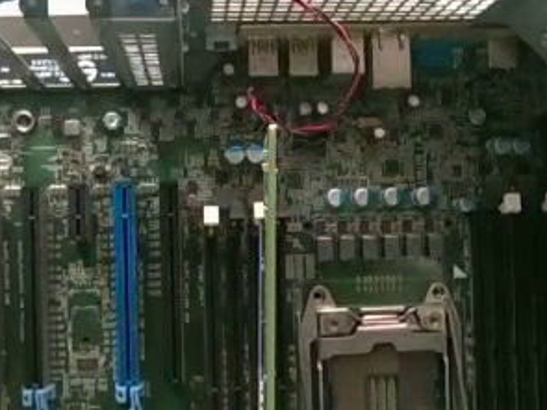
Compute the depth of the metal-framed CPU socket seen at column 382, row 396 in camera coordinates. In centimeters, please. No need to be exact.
34 centimeters
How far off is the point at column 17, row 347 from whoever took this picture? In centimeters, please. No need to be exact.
32 centimeters
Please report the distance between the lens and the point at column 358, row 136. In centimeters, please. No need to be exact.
34 centimeters
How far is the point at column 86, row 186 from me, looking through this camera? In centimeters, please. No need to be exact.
32 centimeters
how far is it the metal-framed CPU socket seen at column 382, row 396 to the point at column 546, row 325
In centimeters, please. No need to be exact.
8 centimeters
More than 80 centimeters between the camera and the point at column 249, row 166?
no
